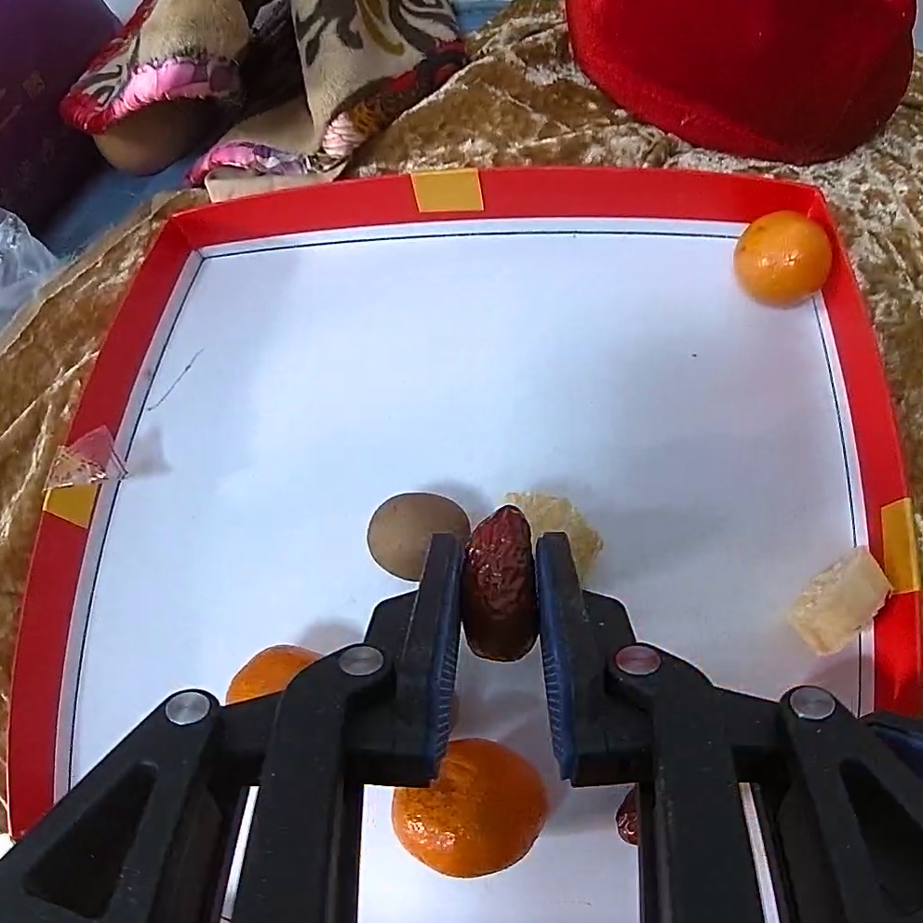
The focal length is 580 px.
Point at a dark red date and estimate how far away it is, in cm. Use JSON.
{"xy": [496, 592], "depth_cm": 10.8}
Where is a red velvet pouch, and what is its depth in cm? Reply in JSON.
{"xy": [740, 13], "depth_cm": 16.3}
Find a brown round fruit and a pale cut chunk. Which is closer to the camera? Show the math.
Brown round fruit: pixel (407, 529), depth ≈ 13.9 cm
Pale cut chunk: pixel (842, 599), depth ≈ 11.4 cm
Depths: 11.4 < 13.9
Closer to the camera: pale cut chunk
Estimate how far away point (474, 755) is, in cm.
10.9
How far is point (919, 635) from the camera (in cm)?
10.3
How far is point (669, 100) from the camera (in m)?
0.208
